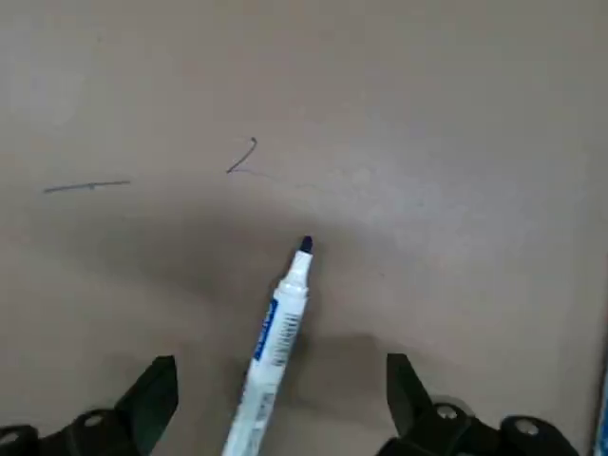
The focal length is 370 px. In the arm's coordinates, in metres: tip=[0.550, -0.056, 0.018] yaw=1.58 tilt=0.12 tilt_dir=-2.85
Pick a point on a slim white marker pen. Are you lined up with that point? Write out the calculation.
Slim white marker pen: pixel (271, 365)
Going straight down, the gripper lands at: (286, 353)
Error right in the picture ≈ -0.007 m
Error up in the picture ≈ -0.005 m
Picture right, in the arm's axes = (cos(yaw), sin(yaw)) = (cos(1.58), sin(1.58)) = (-0.009, 1.000)
Picture up, in the arm's axes = (-sin(yaw), cos(yaw)) = (-1.000, -0.009)
Move = error right × picture right + error up × picture up = -0.007 × (-0.009, 1.000) + (-0.005) × (-1.000, -0.009) = (0.005, -0.007) m
Target = tip + move = (0.550, -0.056) + (0.005, -0.007) = (0.555, -0.063) m
Length of the move = √(0.005² + (-0.007)²) = 0.009 m
Lined up (within 0.02 m)? 0.009 < 0.02, so yes
